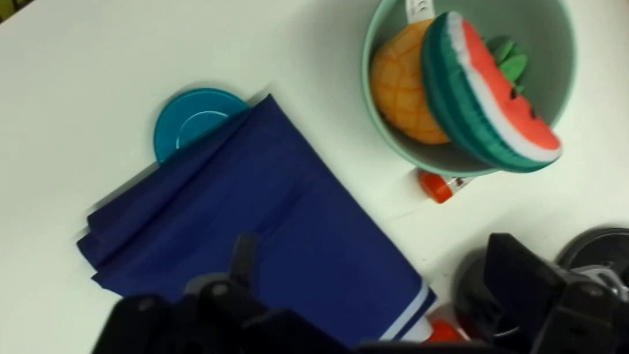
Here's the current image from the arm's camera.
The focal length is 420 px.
If the teal disc tows the watermelon behind it, which way is the pair heading in the image, left or right? Left.
If one person said the teal disc is left of the watermelon and another said the watermelon is left of the teal disc, which claim would be wrong, the second claim or the first claim? The second claim.
